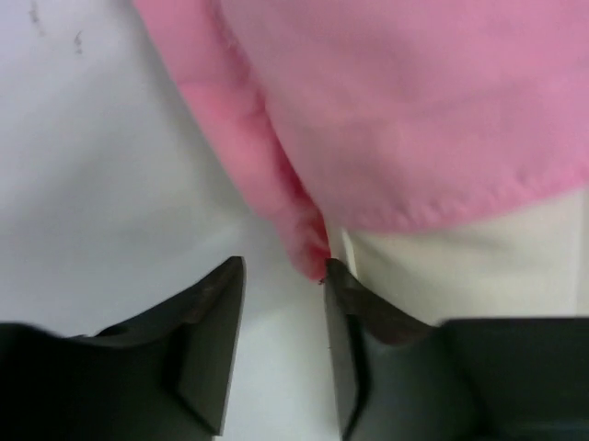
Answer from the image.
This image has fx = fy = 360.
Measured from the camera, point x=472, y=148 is 13.2 cm away.
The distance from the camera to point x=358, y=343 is 6.6 cm.
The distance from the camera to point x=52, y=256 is 19.1 cm.
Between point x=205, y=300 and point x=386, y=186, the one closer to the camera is point x=205, y=300.
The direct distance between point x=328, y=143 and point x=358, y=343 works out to 9.0 cm.
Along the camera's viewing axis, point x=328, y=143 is 13.9 cm out.
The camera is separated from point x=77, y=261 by 19.3 cm.
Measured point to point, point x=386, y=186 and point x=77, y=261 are 16.6 cm apart.
